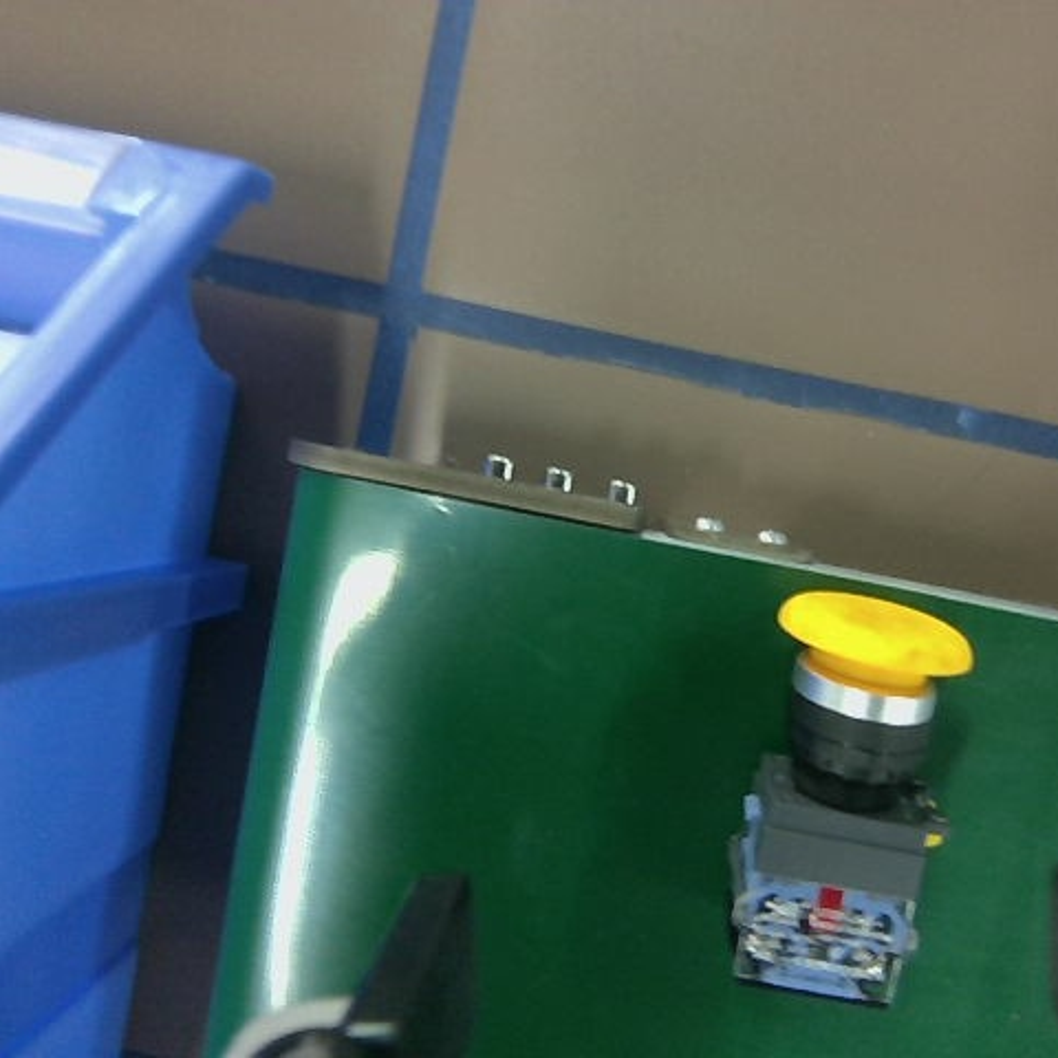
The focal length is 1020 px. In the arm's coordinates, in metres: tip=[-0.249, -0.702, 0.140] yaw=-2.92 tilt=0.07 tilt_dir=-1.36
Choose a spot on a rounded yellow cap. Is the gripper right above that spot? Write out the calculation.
Rounded yellow cap: pixel (876, 644)
Spot straight below the gripper: (727, 768)
Gap right in the image ≈ 0.031 m
Gap up in the image ≈ 0.031 m
Image right, in the arm's axes = (cos(yaw), sin(yaw)) = (cos(-2.92), sin(-2.92)) = (-0.976, -0.220)
Image up, in the arm's axes = (-sin(yaw), cos(yaw)) = (0.220, -0.976)
Move = gap right * image right + gap up * image up = 0.031 * (-0.976, -0.220) + 0.031 * (0.220, -0.976) = (-0.023, -0.037) m
New position = tip + move = (-0.249, -0.702) + (-0.023, -0.037) = (-0.272, -0.739) m
Length of the move = sqrt((-0.023)^2 + (-0.037)^2) = 0.044 m
Lined up (within 0.02 m)? 0.044 >= 0.02, so no
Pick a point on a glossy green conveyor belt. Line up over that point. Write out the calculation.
Glossy green conveyor belt: pixel (527, 704)
Spot straight below the gripper: (727, 768)
Gap right in the image ≈ -0.047 m
Gap up in the image ≈ 0.016 m
Image right, in the arm's axes = (cos(yaw), sin(yaw)) = (cos(-2.92), sin(-2.92)) = (-0.976, -0.220)
Image up, in the arm's axes = (-sin(yaw), cos(yaw)) = (0.220, -0.976)
Move = gap right * image right + gap up * image up = -0.047 * (-0.976, -0.220) + 0.016 * (0.220, -0.976) = (0.049, -0.005) m
New position = tip + move = (-0.249, -0.702) + (0.049, -0.005) = (-0.200, -0.707) m
Length of the move = sqrt(0.049^2 + (-0.005)^2) = 0.049 m
Lined up before moving (within 0.02 m)? 0.049 >= 0.02, so no
